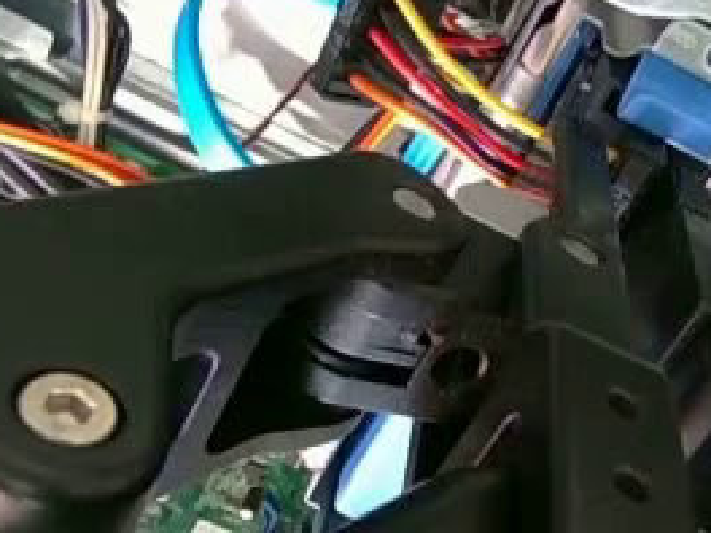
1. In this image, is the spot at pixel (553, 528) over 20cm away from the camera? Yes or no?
No
